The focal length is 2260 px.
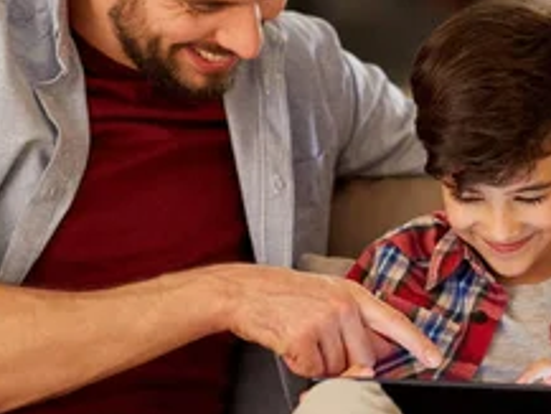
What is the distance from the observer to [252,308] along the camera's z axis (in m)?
2.18

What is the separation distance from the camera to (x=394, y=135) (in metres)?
2.69

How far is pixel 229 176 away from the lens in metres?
2.49

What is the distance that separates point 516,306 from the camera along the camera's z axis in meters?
2.40

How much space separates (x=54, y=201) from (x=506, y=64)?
493 millimetres

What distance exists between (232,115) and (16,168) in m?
0.25

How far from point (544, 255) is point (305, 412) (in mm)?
407

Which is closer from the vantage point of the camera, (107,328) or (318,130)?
(107,328)

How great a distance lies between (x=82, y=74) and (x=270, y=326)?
0.43 meters

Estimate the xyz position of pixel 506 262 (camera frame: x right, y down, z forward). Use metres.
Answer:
(0.24, 0.06, 2.35)

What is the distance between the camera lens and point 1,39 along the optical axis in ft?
7.91

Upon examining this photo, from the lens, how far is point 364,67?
2731 mm

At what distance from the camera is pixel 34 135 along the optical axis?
2373 millimetres

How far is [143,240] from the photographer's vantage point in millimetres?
2410

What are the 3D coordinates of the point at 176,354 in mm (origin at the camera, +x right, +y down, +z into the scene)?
(-104, 156, 2400)

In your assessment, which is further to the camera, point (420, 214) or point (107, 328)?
point (420, 214)

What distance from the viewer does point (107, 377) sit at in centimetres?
230

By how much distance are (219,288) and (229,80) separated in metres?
0.30

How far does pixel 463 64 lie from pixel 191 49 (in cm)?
29

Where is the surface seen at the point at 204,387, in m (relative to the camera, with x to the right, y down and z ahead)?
(-0.08, 0.19, 2.42)
